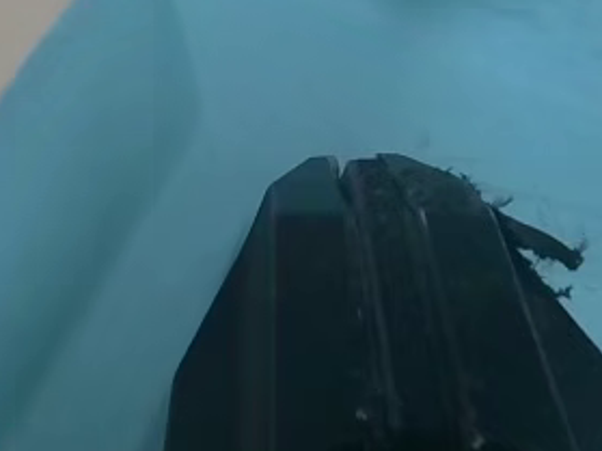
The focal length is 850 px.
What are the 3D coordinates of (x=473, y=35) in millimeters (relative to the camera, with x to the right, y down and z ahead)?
(23, -25, 109)

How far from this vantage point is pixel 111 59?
0.105 meters

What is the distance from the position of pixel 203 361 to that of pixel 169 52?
0.051 m

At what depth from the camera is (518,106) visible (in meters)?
0.105

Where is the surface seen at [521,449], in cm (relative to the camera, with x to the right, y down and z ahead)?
(1.4, 1.5, 5.8)

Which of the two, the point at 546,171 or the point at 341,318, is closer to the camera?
the point at 341,318

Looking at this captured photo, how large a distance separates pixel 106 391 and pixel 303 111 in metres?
0.042

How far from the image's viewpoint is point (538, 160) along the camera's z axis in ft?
0.338

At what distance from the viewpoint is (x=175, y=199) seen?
9.9 cm

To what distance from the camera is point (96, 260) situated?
9.3 cm

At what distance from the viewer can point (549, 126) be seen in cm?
10.4

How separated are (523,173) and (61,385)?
0.188ft

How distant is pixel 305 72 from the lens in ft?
0.355

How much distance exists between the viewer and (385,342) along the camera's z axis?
0.204 ft

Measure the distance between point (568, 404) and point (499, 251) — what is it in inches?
0.55

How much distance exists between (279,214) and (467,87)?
43 millimetres

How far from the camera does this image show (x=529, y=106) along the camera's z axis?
105 mm

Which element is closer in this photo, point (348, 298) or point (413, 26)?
point (348, 298)

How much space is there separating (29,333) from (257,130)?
36 millimetres

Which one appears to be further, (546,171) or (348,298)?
(546,171)

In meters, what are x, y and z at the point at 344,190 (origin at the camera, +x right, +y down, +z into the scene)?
(0.004, -0.003, 0.077)
